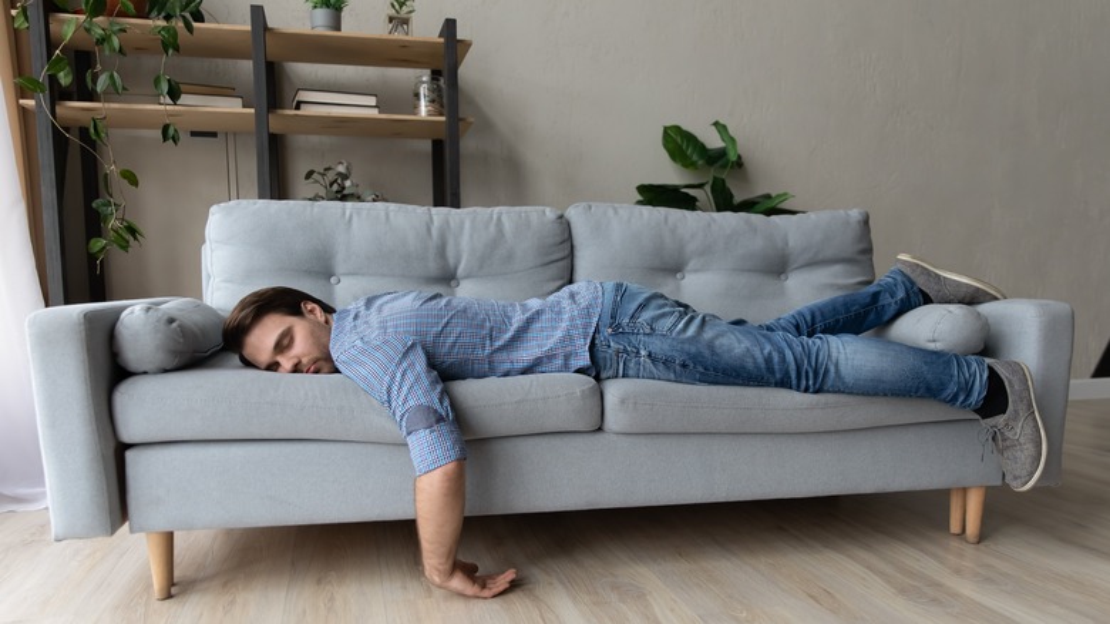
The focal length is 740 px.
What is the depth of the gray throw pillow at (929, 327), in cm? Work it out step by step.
Edges: (873, 330), (985, 347)
Real size ≈ 24.7 cm
Size in the image = √((985 − 873)² + (347 − 330)²) = 113 px
Distance = focal length × real size / size in the image = 740 × 24.7 / 113 = 161.8 cm
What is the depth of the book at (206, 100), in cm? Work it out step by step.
Edges: (159, 98), (243, 102)
Real size ≈ 25.8 cm
Size in the image = √((243 − 159)² + (102 − 98)²) = 84 px
Distance = focal length × real size / size in the image = 740 × 25.8 / 84 = 227.3 cm
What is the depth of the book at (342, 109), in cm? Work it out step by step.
Edges: (295, 106), (379, 110)
Real size ≈ 26.6 cm
Size in the image = √((379 − 295)² + (110 − 106)²) = 84 px
Distance = focal length × real size / size in the image = 740 × 26.6 / 84 = 234.3 cm
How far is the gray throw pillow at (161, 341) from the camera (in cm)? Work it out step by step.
Edges: (111, 341), (223, 328)
Real size ≈ 20.5 cm
Size in the image = √((223 − 111)² + (341 − 328)²) = 113 px
Distance = focal length × real size / size in the image = 740 × 20.5 / 113 = 134.2 cm
